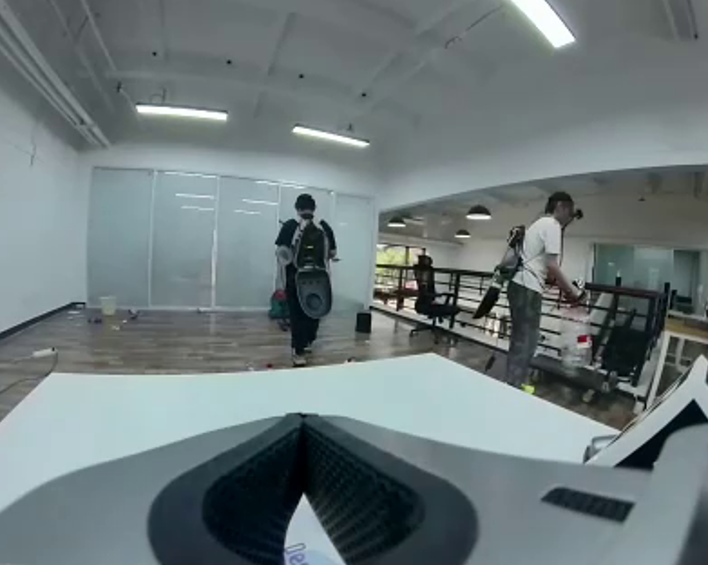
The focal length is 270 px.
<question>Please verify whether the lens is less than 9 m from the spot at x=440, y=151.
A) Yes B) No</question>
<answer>A</answer>
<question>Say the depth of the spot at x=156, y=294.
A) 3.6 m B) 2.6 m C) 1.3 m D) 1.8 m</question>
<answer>A</answer>
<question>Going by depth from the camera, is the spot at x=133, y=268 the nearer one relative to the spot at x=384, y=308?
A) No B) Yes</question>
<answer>B</answer>
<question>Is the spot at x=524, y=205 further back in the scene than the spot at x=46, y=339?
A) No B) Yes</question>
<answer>B</answer>
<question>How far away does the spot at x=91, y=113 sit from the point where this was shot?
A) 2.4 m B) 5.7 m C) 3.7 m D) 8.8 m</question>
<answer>A</answer>
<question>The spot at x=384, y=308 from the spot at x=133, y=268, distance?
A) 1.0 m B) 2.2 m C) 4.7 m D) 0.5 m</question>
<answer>C</answer>
